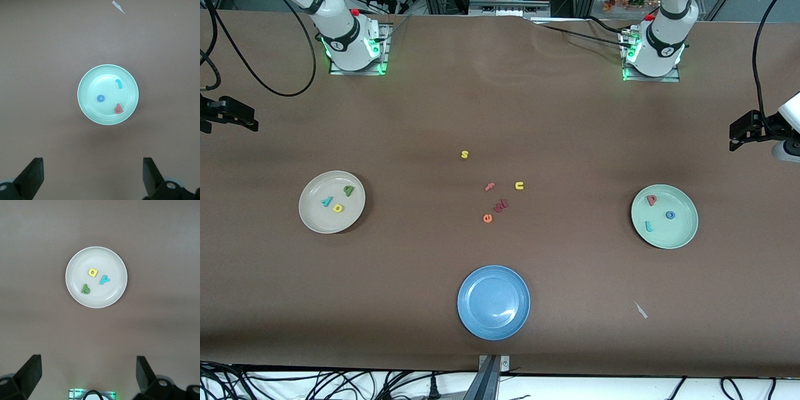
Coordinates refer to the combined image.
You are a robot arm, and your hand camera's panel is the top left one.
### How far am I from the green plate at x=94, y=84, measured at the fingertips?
0.411 m

